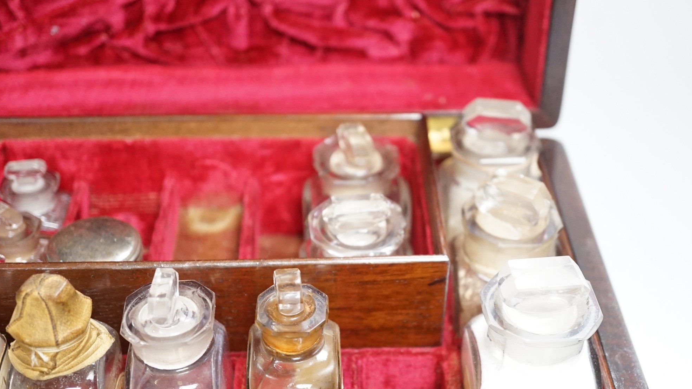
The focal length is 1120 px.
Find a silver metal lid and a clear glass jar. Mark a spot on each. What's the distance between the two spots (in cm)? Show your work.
Silver metal lid: pixel (96, 241), depth ≈ 48.6 cm
Clear glass jar: pixel (532, 338), depth ≈ 40.0 cm
Offset in the image plane ≈ 18.2 cm
Depth offset = 48.6 - 40.0 = 8.6 cm
Distance = √(offset in the image plane² + depth offset²) = √(18.2² + 8.6²) = 20.1 cm
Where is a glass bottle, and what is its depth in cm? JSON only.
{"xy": [501, 234], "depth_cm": 46.4}
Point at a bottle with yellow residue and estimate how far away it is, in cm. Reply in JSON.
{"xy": [293, 350], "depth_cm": 40.0}
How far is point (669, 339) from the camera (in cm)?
55.6
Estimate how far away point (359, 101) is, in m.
0.565
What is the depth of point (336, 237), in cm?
46.6
